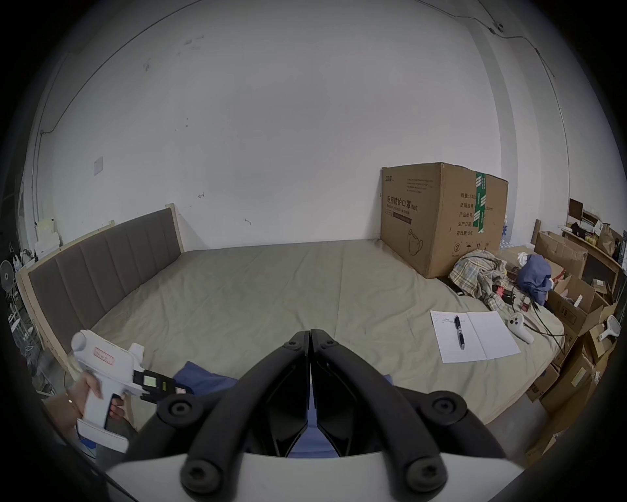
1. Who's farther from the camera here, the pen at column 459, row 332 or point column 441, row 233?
point column 441, row 233
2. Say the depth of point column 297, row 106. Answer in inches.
37.2
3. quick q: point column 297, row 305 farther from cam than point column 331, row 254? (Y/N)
N
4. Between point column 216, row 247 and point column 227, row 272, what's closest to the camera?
point column 227, row 272
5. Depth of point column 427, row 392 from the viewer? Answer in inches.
10.8
